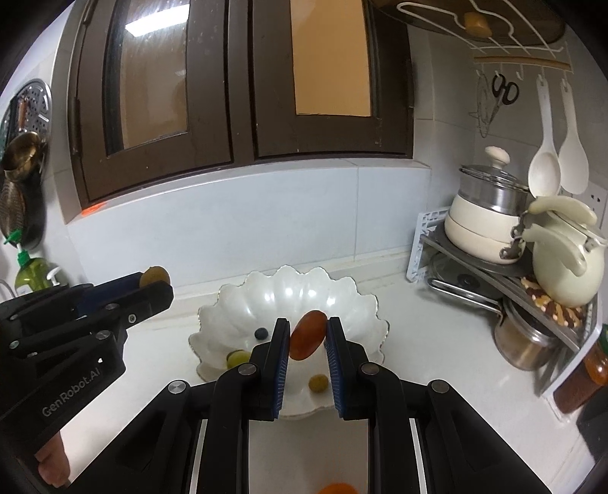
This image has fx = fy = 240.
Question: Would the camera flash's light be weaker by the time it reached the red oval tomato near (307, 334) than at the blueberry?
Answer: No

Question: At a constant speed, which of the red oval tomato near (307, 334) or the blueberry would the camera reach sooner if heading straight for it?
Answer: The red oval tomato

